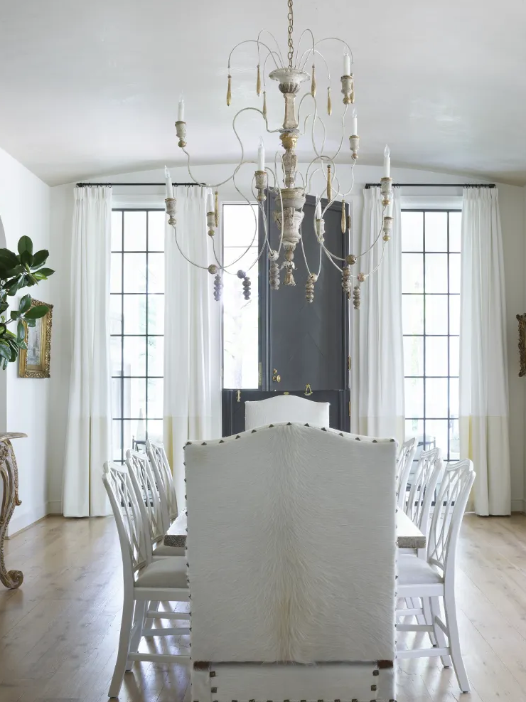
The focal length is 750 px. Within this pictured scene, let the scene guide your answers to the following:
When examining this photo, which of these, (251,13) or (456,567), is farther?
(456,567)

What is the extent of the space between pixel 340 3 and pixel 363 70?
0.90m

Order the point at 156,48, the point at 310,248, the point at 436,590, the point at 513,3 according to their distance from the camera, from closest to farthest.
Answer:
the point at 436,590 < the point at 513,3 < the point at 156,48 < the point at 310,248

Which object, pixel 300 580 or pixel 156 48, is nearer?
pixel 300 580

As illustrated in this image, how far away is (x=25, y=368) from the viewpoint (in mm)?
6282

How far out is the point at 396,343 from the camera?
6.84 metres

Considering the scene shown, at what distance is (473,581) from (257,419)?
1.73m

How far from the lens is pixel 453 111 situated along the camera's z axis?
210 inches

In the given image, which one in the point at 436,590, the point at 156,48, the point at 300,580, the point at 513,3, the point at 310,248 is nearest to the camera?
the point at 300,580

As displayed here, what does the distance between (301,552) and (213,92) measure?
3882 millimetres

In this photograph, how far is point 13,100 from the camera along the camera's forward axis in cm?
503

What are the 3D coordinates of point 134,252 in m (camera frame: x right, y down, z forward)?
(-1.24, -0.95, 7.32)

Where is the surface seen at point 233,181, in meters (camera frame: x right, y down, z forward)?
(-0.27, -1.57, 6.99)

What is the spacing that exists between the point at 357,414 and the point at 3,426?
306 cm

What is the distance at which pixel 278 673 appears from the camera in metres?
2.09

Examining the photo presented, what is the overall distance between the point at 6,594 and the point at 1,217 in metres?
2.94

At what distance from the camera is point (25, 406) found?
6380 millimetres

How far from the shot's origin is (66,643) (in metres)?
3.58

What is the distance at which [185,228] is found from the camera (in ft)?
22.9

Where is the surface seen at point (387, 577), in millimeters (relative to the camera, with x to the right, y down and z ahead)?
(347, 635, 2069)

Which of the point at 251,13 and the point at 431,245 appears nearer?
the point at 251,13

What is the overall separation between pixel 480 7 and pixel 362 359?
11.8ft

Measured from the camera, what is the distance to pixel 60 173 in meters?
6.78
